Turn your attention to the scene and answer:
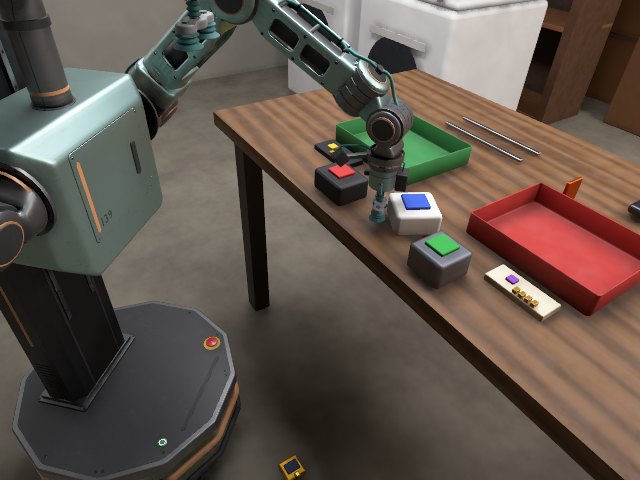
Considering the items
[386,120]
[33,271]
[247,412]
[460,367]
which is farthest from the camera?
[460,367]

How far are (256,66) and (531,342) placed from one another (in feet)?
12.190

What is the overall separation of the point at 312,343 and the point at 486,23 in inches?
67.24

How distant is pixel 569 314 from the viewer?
0.763 metres

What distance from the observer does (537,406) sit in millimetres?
636

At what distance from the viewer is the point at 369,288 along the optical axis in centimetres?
191.4

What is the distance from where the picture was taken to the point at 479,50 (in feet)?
7.497

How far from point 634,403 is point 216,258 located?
165.9 centimetres

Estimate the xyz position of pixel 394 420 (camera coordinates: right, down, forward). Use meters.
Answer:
(0.233, 0.564, 1.454)

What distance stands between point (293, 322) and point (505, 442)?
2.646ft

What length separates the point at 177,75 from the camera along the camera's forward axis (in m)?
0.895

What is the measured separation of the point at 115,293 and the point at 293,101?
1.057m

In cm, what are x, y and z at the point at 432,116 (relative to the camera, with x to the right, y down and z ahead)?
(33.3, -36.5, 137.6)

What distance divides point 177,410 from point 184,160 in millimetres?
1818

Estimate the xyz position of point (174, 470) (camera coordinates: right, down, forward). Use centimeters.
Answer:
(-35.7, 56.5, 114.1)

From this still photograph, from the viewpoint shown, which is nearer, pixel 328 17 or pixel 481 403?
pixel 481 403

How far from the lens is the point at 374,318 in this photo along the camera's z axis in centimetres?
178.5

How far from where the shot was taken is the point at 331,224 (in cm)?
96.7

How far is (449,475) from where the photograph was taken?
132.5 cm

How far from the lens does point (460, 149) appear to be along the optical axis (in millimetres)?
1156

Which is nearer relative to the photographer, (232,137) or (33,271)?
(33,271)

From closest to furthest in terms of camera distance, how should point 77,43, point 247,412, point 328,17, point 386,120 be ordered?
1. point 386,120
2. point 247,412
3. point 328,17
4. point 77,43

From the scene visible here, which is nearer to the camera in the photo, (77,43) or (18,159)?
(18,159)
